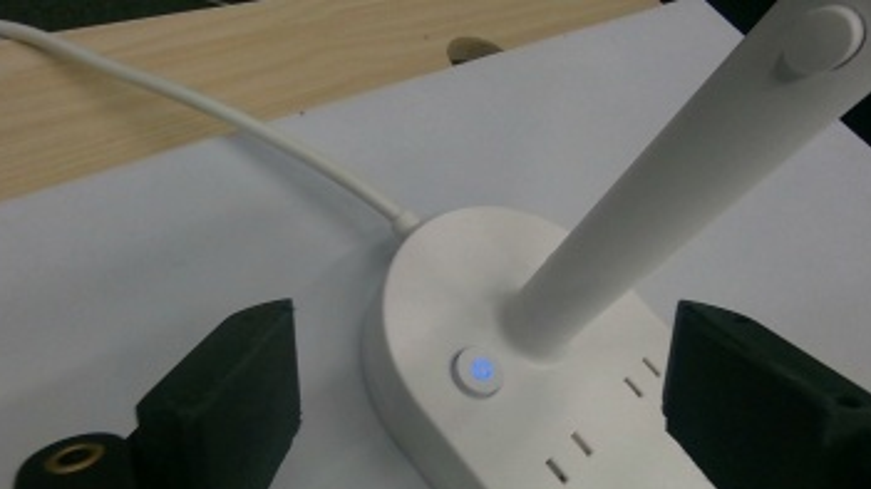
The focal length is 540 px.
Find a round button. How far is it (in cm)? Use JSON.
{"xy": [475, 366], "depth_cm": 16.1}
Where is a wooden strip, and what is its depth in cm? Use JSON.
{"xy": [23, 122], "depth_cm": 21.3}
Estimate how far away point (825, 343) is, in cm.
27.3
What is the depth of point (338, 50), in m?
0.294
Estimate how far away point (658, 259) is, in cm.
13.1
